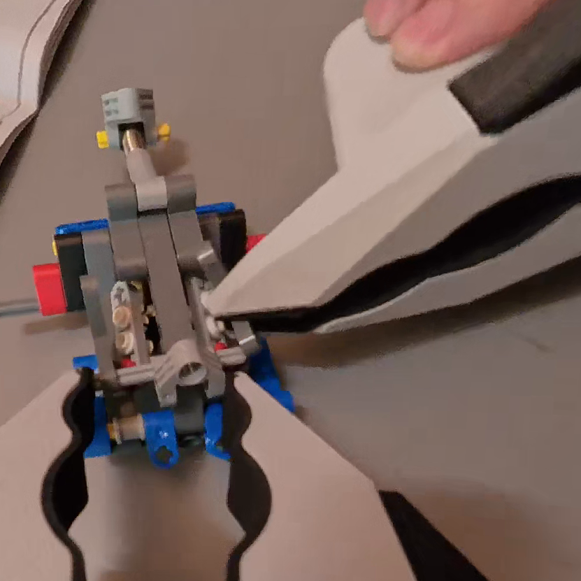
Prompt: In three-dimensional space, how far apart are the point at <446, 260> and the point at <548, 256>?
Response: Somewhere around 2.9 centimetres.

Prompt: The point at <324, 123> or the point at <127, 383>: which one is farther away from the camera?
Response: I think the point at <324, 123>.

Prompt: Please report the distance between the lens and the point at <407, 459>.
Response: 16.8 centimetres, roughly.

